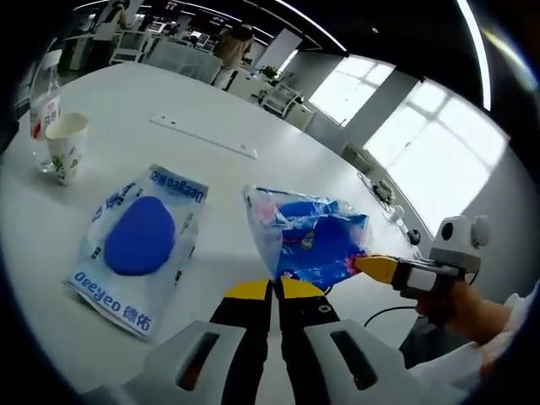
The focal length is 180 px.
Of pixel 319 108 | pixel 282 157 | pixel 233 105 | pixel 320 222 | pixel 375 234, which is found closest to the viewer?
pixel 320 222

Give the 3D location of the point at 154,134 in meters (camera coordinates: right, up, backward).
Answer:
(-0.245, 0.135, -0.287)

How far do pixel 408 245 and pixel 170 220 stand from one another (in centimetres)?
133.8

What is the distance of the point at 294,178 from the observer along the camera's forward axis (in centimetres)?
51.2

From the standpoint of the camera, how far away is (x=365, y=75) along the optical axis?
2.629 m

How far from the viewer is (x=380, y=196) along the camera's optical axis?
128.8 centimetres

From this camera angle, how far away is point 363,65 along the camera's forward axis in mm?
2693

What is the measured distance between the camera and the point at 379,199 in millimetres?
1180

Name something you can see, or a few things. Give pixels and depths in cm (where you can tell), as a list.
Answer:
- white tabletop (253, 169): 41.2 cm
- paper cup (65, 159)
- clear bottle (43, 105)
- white strip (203, 135): 38.7 cm
- clear bag (308, 237)
- flat packet (140, 247): 14.8 cm

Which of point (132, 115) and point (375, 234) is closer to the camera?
point (132, 115)

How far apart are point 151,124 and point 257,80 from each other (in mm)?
2993

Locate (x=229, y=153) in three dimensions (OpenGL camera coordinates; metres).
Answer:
(-0.106, 0.112, -0.403)

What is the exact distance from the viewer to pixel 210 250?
0.215 m

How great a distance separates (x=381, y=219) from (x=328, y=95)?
3.653m

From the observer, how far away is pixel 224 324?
2.41 inches

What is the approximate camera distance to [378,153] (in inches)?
90.30

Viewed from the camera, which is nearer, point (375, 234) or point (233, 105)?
point (375, 234)

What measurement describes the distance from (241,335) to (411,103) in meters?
3.173
